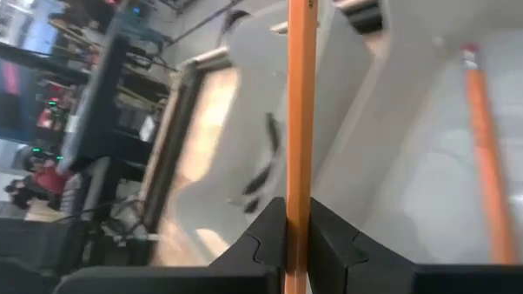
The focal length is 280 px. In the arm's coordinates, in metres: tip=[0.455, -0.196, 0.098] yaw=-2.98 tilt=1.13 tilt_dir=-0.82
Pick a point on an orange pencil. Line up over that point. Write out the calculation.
Orange pencil: at (493, 183)
Going straight down, the gripper lands at: (415, 241)
Gap right in the image ≈ 0.047 m
Gap up in the image ≈ 0.022 m
Image right, in the arm's axes = (cos(yaw), sin(yaw)) = (cos(-2.98), sin(-2.98)) = (-0.987, -0.161)
Image up, in the arm's axes = (-sin(yaw), cos(yaw)) = (0.161, -0.987)
Move = gap right * image right + gap up * image up = 0.047 * (-0.987, -0.161) + 0.022 * (0.161, -0.987) = (-0.043, -0.029) m
Target = tip + move = (0.455, -0.196) + (-0.043, -0.029) = (0.412, -0.225) m
Distance to move = sqrt((-0.043)^2 + (-0.029)^2) = 0.052 m
Lined up before the move (within 0.02 m)? 0.052 >= 0.02, so no
